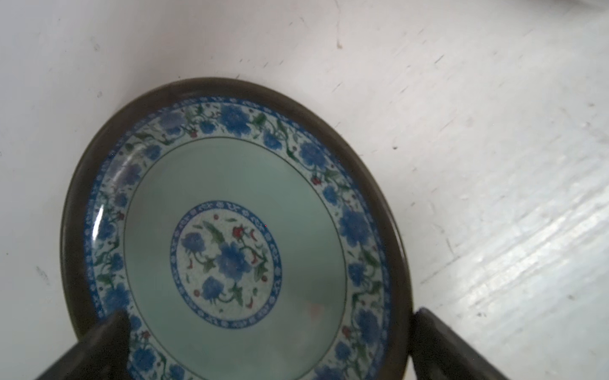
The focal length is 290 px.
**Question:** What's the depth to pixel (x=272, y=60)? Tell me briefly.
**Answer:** About 0.110 m from the camera.

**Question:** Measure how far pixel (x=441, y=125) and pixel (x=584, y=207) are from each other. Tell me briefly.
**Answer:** Around 0.047 m, point to point.

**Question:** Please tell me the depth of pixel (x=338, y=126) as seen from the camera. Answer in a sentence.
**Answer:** The depth is 0.110 m.

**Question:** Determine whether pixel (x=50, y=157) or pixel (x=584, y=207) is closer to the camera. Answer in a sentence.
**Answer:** Pixel (x=584, y=207) is closest.

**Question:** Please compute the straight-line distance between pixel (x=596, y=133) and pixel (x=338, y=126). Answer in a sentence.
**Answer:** It comes to 0.077 m.

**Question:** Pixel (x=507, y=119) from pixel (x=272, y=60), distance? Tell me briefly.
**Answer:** Just about 0.083 m.

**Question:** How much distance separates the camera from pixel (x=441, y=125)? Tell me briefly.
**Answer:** Depth: 0.104 m.

